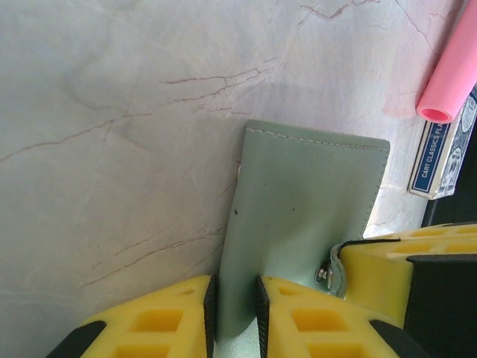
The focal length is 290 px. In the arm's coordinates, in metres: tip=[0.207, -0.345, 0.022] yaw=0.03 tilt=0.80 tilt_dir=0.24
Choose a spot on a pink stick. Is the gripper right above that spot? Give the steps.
Pink stick: at (451, 83)
Spot straight below the gripper: (236, 290)
Gap right in the image ≈ 0.169 m
Gap up in the image ≈ 0.063 m
Image right, in the arm's axes = (cos(yaw), sin(yaw)) = (cos(0.03), sin(0.03)) = (1.000, 0.030)
Image up, in the arm's axes = (-sin(yaw), cos(yaw)) = (-0.030, 1.000)
Move = gap right × image right + gap up × image up = 0.169 × (1.000, 0.030) + 0.063 × (-0.030, 1.000) = (0.167, 0.068) m
New position = tip + move = (0.207, -0.345) + (0.167, 0.068) = (0.374, -0.277) m
Distance to move = √(0.167² + 0.068²) = 0.180 m
Lined up (within 0.02 m)? 0.180 ≥ 0.02, so no
